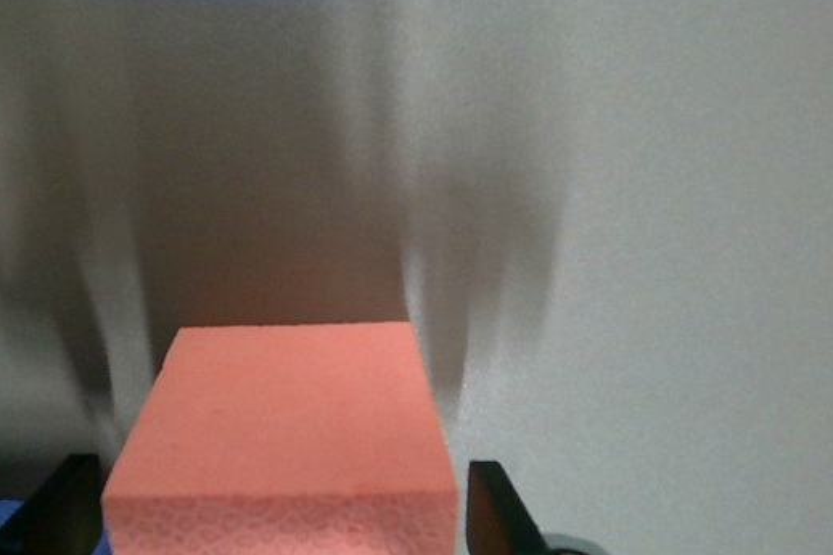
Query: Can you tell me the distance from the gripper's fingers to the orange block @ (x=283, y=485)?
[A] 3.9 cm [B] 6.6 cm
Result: B
